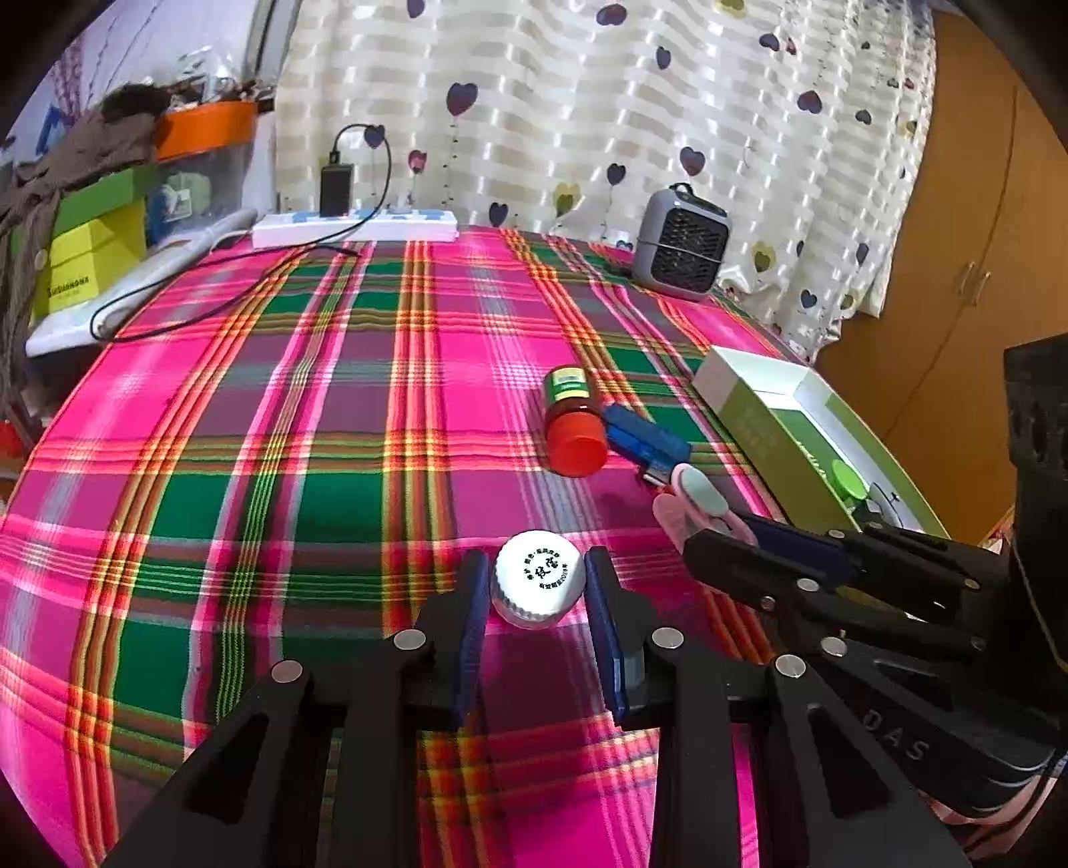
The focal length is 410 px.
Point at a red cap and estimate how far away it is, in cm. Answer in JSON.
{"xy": [576, 438], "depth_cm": 18.1}
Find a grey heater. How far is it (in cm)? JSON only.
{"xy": [684, 233], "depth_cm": 40.8}
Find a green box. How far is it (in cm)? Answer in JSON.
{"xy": [825, 432], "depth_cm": 30.9}
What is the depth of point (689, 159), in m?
0.62
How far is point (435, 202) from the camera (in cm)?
60.3
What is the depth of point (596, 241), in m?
0.70
